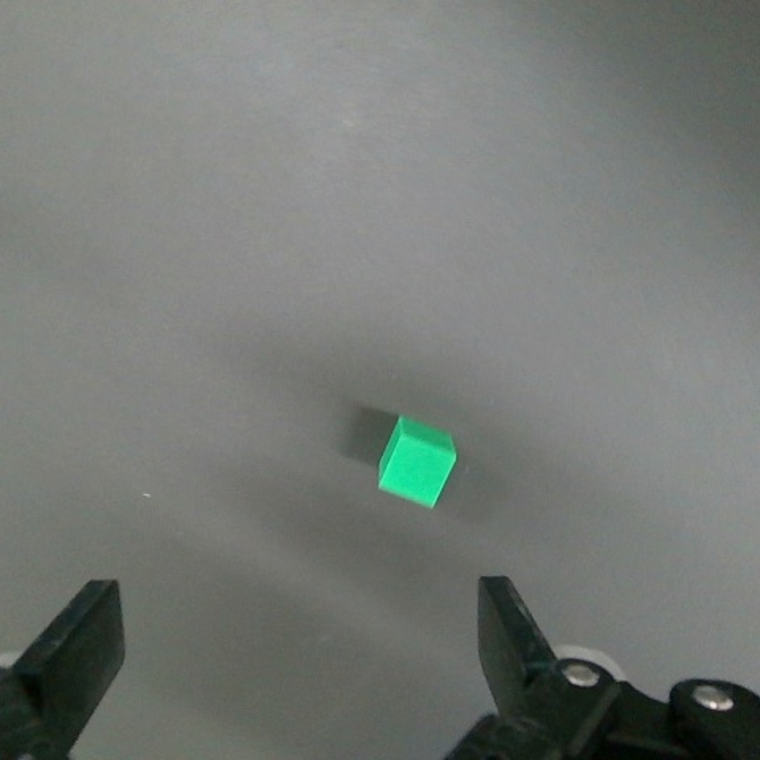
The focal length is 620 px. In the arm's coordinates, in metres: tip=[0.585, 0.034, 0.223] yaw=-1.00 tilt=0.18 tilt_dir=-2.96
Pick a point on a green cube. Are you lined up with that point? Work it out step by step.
Green cube: pixel (418, 459)
Where the gripper would land: (347, 397)
Gap right in the image ~ 0.043 m
Gap up in the image ~ -0.030 m
Image right, in the arm's axes = (cos(yaw), sin(yaw)) = (cos(-1.00), sin(-1.00)) = (0.540, -0.841)
Image up, in the arm's axes = (-sin(yaw), cos(yaw)) = (0.841, 0.540)
Move = gap right * image right + gap up * image up = 0.043 * (0.540, -0.841) + (-0.030) * (0.841, 0.540) = (-0.002, -0.052) m
Goal = tip + move = (0.585, 0.034) + (-0.002, -0.052) = (0.583, -0.018) m
Length of the move = sqrt((-0.002)**2 + (-0.052)**2) = 0.052 m
Lined up (within 0.02 m)? 0.052 >= 0.02, so no
